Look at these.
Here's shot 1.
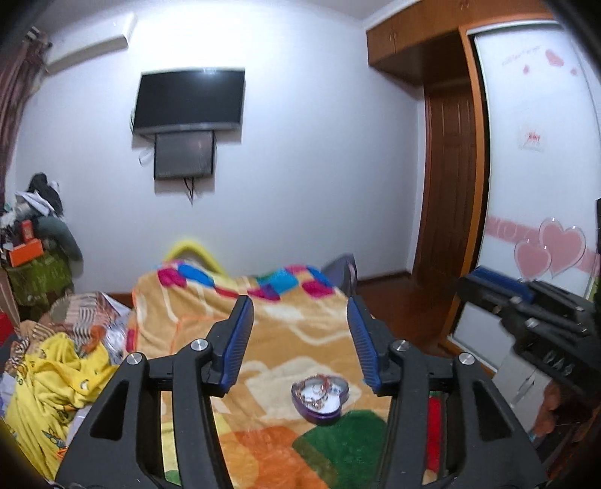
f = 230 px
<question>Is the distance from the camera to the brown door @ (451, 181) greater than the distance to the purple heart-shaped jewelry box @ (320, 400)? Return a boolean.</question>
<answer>true</answer>
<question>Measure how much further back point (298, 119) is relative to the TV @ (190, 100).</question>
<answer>0.37 meters</answer>
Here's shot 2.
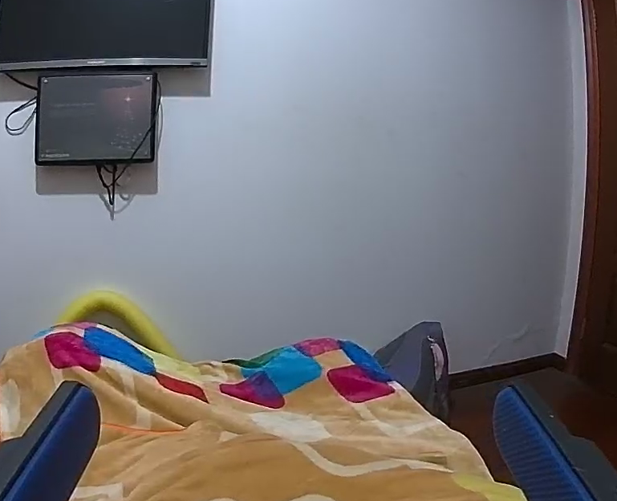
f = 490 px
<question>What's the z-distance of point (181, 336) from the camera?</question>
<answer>1.68 meters</answer>
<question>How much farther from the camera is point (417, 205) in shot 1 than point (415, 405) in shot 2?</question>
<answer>1.20 meters</answer>
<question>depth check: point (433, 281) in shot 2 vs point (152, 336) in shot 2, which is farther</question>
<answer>point (433, 281) in shot 2</answer>
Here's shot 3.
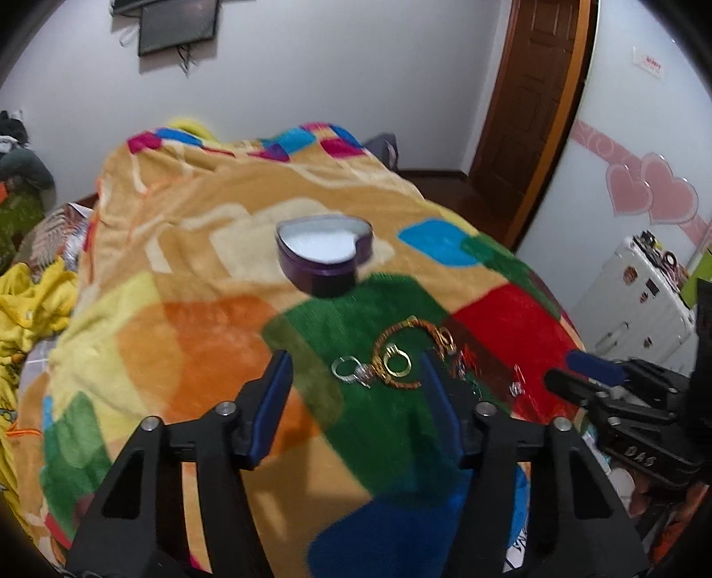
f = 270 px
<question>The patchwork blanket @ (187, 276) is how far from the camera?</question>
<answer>0.21 meters</answer>
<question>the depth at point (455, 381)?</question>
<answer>0.09 meters</answer>
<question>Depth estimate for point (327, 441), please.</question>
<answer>0.14 meters</answer>
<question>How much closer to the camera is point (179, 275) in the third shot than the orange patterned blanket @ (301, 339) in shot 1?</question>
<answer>0.30 meters</answer>
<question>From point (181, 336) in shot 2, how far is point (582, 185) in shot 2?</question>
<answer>1.90 meters</answer>
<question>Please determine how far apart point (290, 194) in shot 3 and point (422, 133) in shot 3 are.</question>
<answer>1.75 meters</answer>
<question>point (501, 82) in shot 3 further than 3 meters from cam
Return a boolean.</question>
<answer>false</answer>
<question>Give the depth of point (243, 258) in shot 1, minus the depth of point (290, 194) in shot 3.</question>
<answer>1.26 meters</answer>
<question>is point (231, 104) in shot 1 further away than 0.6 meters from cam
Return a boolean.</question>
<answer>true</answer>
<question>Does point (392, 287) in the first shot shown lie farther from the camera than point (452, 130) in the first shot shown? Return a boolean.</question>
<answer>true</answer>
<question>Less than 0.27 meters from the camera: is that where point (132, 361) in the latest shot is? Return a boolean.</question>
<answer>true</answer>
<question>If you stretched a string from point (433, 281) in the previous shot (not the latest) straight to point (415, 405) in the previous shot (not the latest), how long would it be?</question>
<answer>1.12 meters</answer>
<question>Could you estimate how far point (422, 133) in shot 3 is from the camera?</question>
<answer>1.70 meters</answer>
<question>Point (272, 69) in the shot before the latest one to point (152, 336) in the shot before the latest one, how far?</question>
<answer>1.00 meters</answer>
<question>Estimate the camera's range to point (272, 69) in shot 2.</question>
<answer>1.62 meters</answer>
